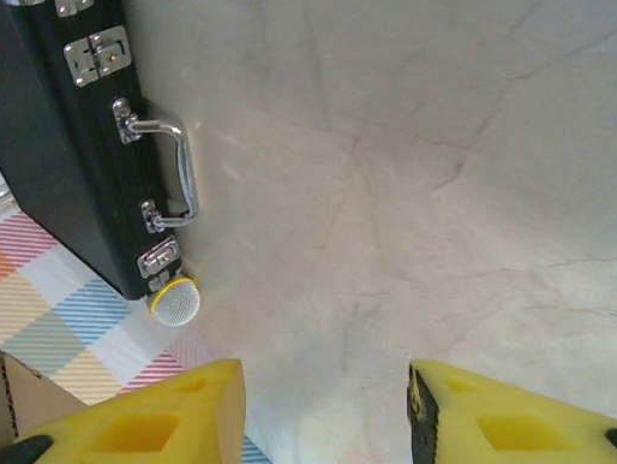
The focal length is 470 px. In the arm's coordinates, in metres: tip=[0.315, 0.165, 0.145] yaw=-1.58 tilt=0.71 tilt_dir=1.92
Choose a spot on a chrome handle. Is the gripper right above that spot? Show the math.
Chrome handle: at (132, 126)
Spot straight below the gripper: (549, 119)
Gap right in the picture ≈ -0.244 m
Gap up in the picture ≈ -0.073 m
Picture right, in the arm's axes = (cos(yaw), sin(yaw)) = (cos(-1.58), sin(-1.58)) = (-0.009, -1.000)
Picture up, in the arm's axes = (-sin(yaw), cos(yaw)) = (1.000, -0.009)
Move = gap right · picture right + gap up · picture up = -0.244 · (-0.009, -1.000) + (-0.073) · (1.000, -0.009) = (-0.071, 0.245) m
Goal = tip + move = (0.315, 0.165) + (-0.071, 0.245) = (0.244, 0.410) m
Length of the move = √((-0.071)² + 0.245²) = 0.255 m
Lined up (within 0.02 m)? 0.255 ≥ 0.02, so no
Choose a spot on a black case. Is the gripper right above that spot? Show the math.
Black case: at (12, 57)
Spot straight below the gripper: (549, 119)
Gap right in the picture ≈ -0.288 m
Gap up in the picture ≈ -0.022 m (as if seen from straight overhead; perspective puts the point's pixel above the landing spot)
Picture right, in the arm's axes = (cos(yaw), sin(yaw)) = (cos(-1.58), sin(-1.58)) = (-0.009, -1.000)
Picture up, in the arm's axes = (-sin(yaw), cos(yaw)) = (1.000, -0.009)
Move = gap right · picture right + gap up · picture up = -0.288 · (-0.009, -1.000) + (-0.022) · (1.000, -0.009) = (-0.019, 0.288) m
Goal = tip + move = (0.315, 0.165) + (-0.019, 0.288) = (0.296, 0.453) m
Length of the move = √((-0.019)² + 0.288²) = 0.289 m
Lined up (within 0.02 m)? 0.289 ≥ 0.02, so no
